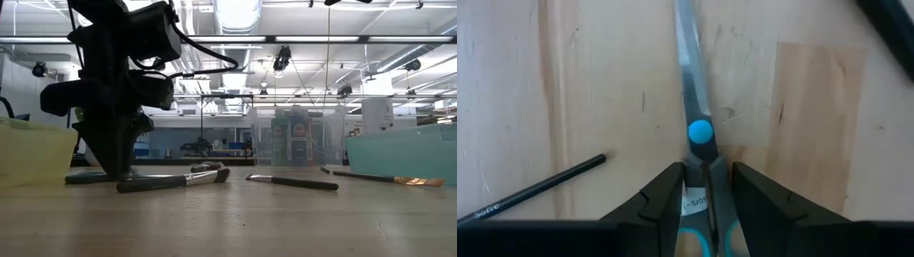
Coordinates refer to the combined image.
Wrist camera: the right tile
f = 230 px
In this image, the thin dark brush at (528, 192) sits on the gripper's left.
